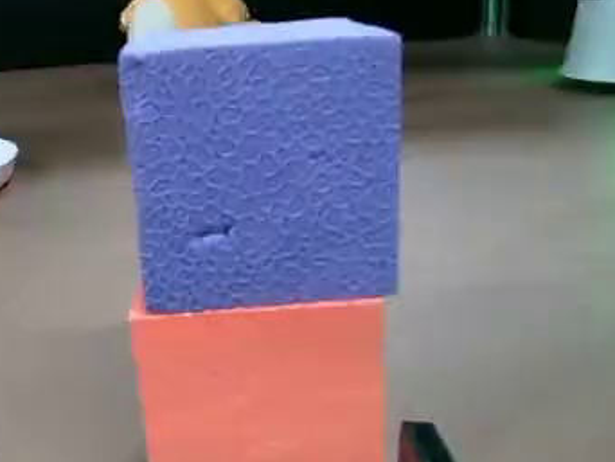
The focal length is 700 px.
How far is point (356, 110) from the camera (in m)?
0.150
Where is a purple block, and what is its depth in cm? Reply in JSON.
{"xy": [261, 162], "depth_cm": 15.2}
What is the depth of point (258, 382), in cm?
16.8
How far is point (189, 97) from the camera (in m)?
0.146
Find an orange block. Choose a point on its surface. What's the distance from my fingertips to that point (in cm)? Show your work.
Where the fingertips would meet: pixel (198, 430), depth ≈ 15.6 cm
Orange block: pixel (259, 410), depth ≈ 17.1 cm
Ahead = object depth − fingertip depth = 17.1 − 15.6 = 1.5 cm
Right of the fingertips ≈ 1.4 cm
Down from the fingertips ≈ 0.0 cm
Total distance = √(ahead² + right² + down²) = √(1.5² + 1.4² + 0.0²) = 2.1 cm
